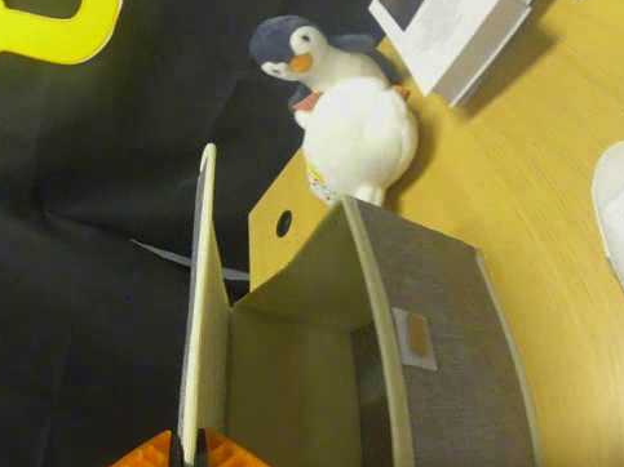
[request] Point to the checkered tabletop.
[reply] I don't see the checkered tabletop anywhere in the frame.
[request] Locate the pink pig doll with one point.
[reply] I don't see a pink pig doll.
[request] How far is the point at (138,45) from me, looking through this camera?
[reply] 69.3 cm.
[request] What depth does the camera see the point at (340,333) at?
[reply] I'd estimate 47.3 cm.
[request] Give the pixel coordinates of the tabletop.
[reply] (536,161)
